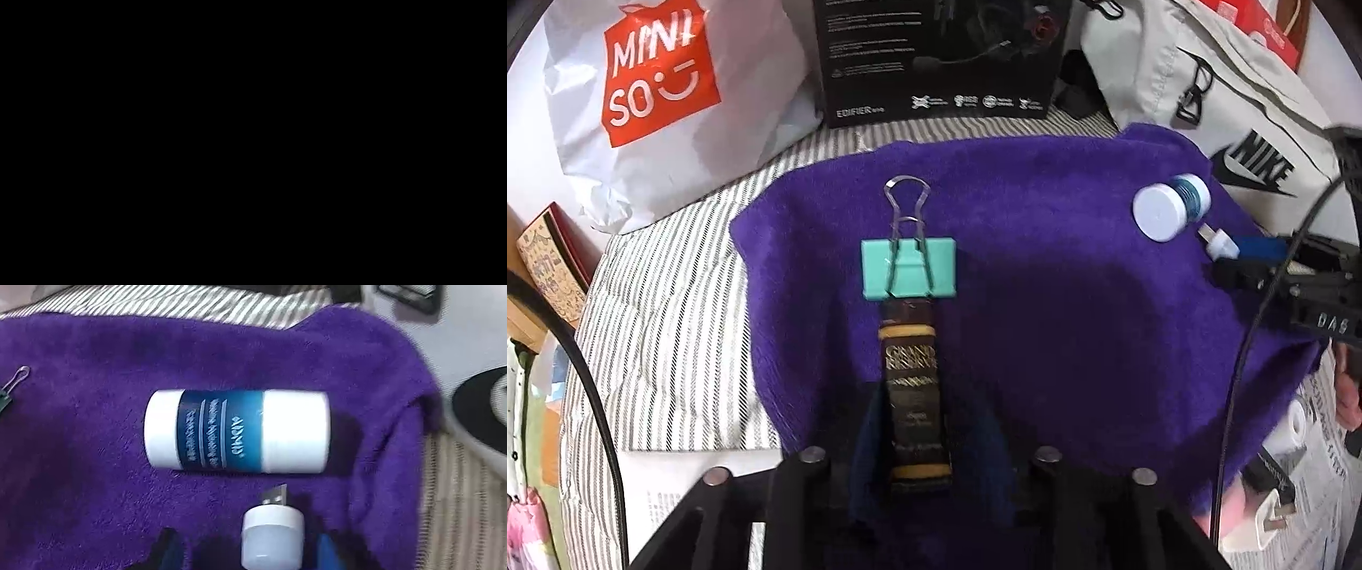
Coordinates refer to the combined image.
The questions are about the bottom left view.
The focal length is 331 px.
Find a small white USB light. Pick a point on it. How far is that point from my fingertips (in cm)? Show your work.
Where the fingertips would meet: at (253, 543), depth ≈ 12.9 cm
Small white USB light: at (274, 541), depth ≈ 11.5 cm
Ahead = object depth - fingertip depth = 11.5 - 12.9 = -1.4 cm
Right of the fingertips ≈ 0.7 cm
Down from the fingertips ≈ -0.5 cm
Distance = √(ahead² + right² + down²) = √((-1.4)² + 0.7² + (-0.5)²) = 1.6 cm
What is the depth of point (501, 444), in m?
0.127
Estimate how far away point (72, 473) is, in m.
0.158
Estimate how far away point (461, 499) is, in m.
0.146
